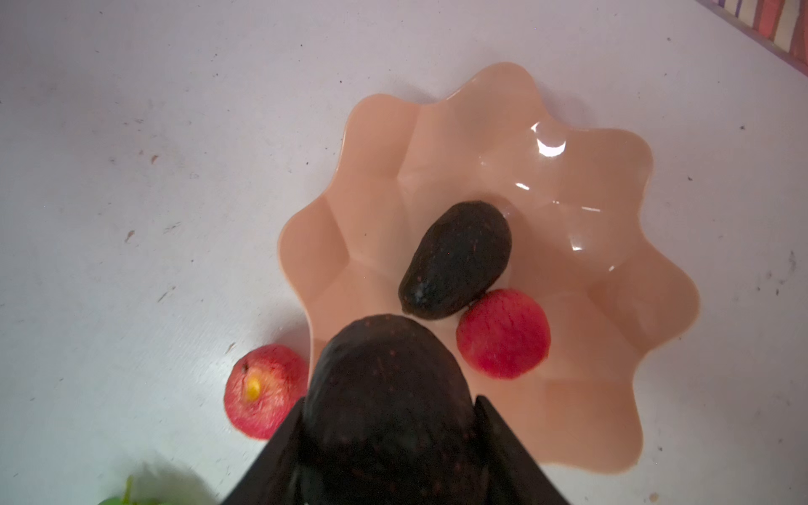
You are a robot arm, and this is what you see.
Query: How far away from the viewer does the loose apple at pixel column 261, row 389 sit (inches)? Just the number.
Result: 7.2
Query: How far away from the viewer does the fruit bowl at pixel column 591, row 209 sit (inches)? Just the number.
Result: 8.1
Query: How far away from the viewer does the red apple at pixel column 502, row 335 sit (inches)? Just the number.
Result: 6.9
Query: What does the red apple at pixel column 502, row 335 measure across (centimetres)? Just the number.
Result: 5.8
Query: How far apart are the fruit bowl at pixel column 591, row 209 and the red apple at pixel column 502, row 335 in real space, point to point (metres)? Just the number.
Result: 0.112
